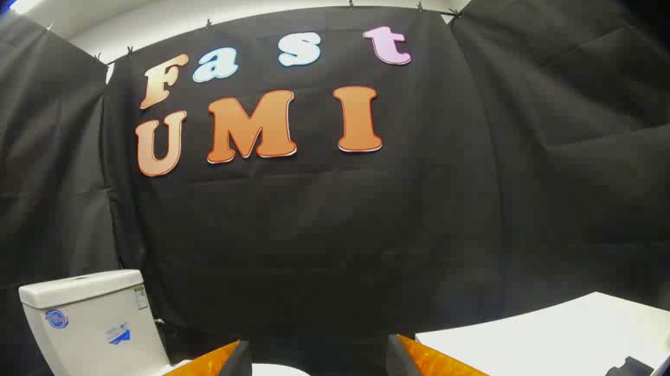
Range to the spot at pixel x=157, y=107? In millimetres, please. 1271
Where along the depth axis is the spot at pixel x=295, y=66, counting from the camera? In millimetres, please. 1194
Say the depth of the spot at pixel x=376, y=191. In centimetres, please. 112.1
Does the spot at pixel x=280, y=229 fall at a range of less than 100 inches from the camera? yes
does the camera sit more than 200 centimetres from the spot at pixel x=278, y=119 no
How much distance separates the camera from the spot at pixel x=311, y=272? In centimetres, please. 114.4
